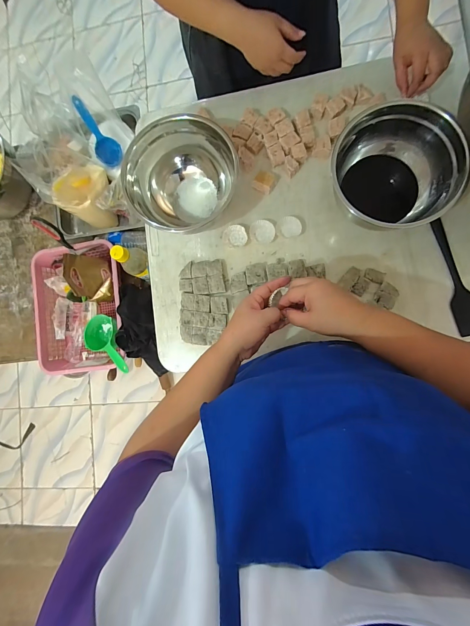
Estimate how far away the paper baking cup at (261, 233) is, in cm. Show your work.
Edge pixels: (249, 231), (276, 231)
Real size ≈ 5.5 cm
Apparent size = 276 - 249 = 27 px
Focal length ≈ 280 px
Distance = focal length · real size / apparent size = 280 · 5.5 / 27 = 57.0 cm
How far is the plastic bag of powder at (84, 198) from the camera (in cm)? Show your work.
Edge pixels: (51, 186), (108, 185)
Real size ≈ 14.3 cm
Apparent size = √((108 - 51)² + (186 - 185)²) = 57 px
Distance = focal length · real size / apparent size = 280 · 14.3 / 57 = 70.2 cm
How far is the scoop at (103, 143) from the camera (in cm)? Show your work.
Edge pixels: (71, 98), (123, 158)
Real size ≈ 18.6 cm
Apparent size = √((123 - 71)² + (158 - 98)²) = 79 px
Distance = focal length · real size / apparent size = 280 · 18.6 / 79 = 65.9 cm
